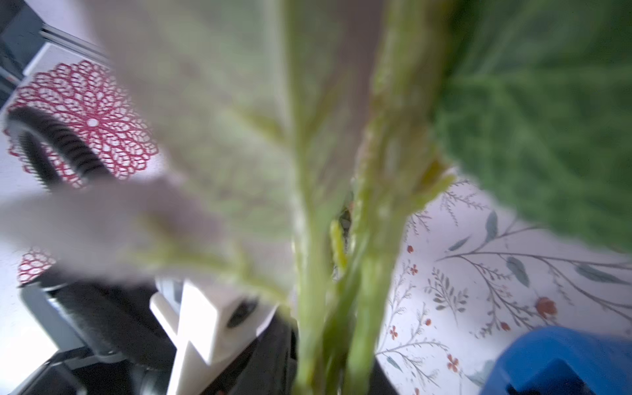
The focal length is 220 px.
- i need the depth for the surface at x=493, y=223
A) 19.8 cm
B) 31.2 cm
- A)
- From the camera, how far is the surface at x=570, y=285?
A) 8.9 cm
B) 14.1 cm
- B)
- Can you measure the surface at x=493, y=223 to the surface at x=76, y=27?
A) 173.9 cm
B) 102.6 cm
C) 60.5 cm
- B)
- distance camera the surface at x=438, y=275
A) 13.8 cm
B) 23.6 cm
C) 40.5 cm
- B)
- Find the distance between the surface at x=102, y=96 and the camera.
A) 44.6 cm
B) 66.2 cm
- B)
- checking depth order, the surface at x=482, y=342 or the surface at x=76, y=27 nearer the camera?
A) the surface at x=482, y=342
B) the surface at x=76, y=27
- A)
